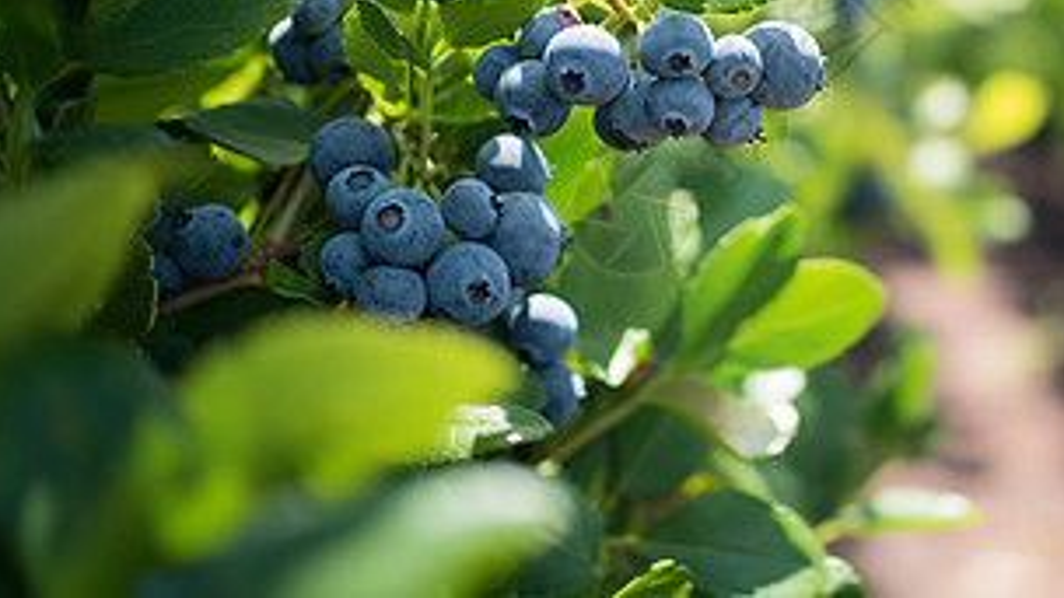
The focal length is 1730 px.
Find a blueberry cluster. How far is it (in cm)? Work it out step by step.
Position in the image: (656, 85)
Edges: (474, 78), (820, 78)
Size in the image = 820 − 474 = 346 px
Actual size ≈ 6.3 cm
Distance from the camera = focal length × actual size ÷ size in the image = 1730 × 6.3 ÷ 346 = 31.5 cm
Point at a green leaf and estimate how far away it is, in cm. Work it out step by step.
Position in the image: (337, 393)
Edges: (187, 410), (516, 372)
Size in the image = √((516 − 187)² + (410 − 372)²) = 331 px
Actual size ≈ 4.0 cm
Distance from the camera = focal length × actual size ÷ size in the image = 1730 × 4.0 ÷ 331 = 20.9 cm
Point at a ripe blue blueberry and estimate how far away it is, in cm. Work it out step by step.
Position in the image: (530, 239)
Edges: (523, 194), (537, 285)
Size in the image = √((537 − 523)² + (285 − 194)²) = 92 px
Actual size ≈ 1.7 cm
Distance from the camera = focal length × actual size ÷ size in the image = 1730 × 1.7 ÷ 92 = 32.0 cm
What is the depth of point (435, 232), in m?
0.318
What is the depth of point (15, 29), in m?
0.302
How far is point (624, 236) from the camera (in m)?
0.372
